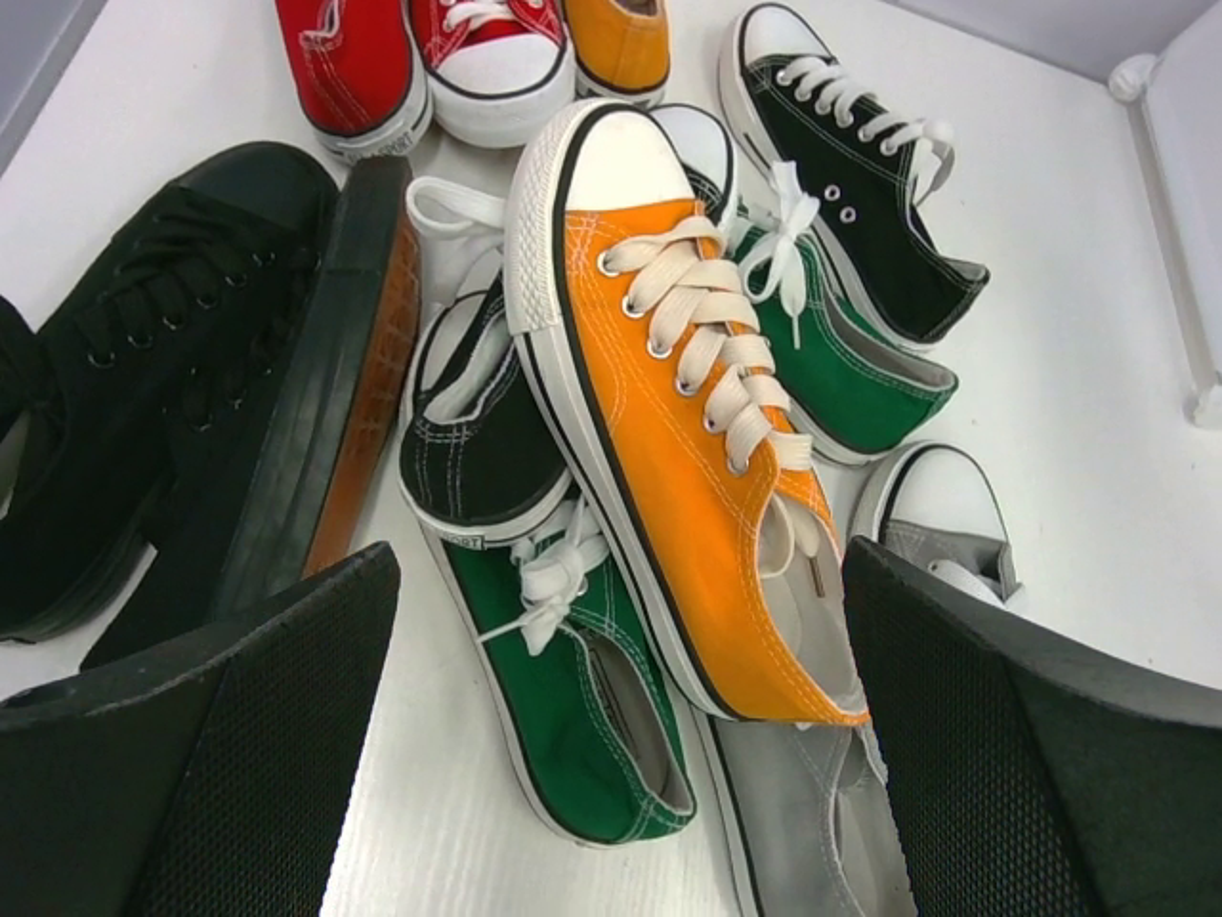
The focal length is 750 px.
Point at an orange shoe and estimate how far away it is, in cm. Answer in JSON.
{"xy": [646, 362], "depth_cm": 26.6}
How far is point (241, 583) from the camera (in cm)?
25.5
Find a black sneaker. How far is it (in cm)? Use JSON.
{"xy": [197, 272], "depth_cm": 30.2}
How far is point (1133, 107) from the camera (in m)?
0.607
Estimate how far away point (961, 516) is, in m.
0.376
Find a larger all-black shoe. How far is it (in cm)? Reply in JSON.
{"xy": [277, 438], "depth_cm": 27.0}
